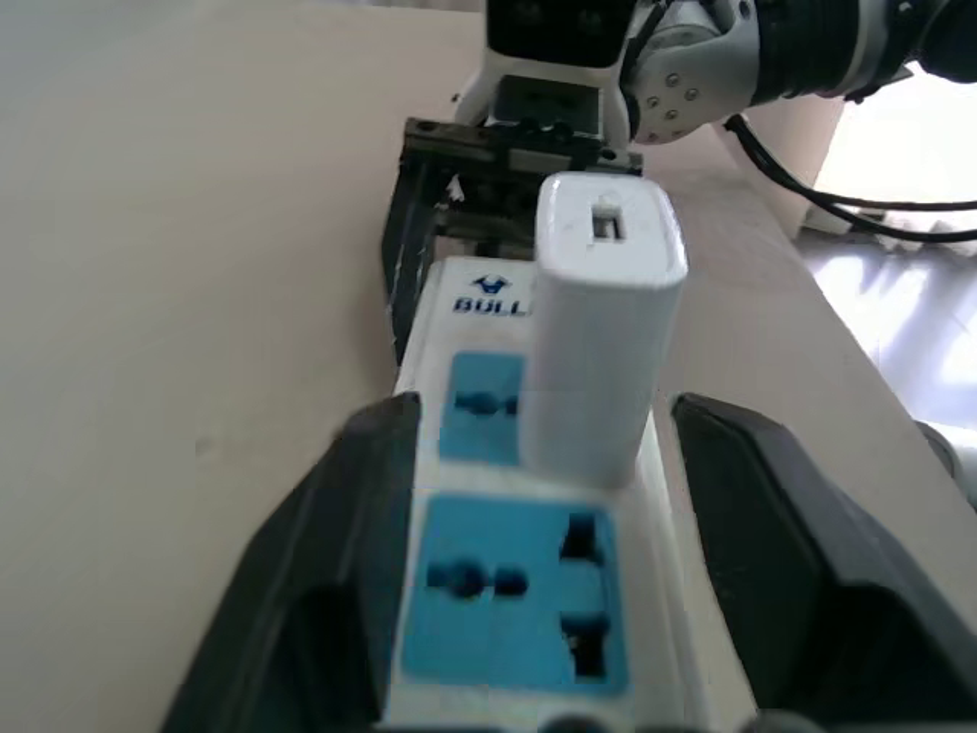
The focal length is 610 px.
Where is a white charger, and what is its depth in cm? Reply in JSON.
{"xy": [600, 321], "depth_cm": 9.6}
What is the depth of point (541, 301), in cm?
10.0
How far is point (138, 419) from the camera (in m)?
0.18
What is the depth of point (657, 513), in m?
0.11
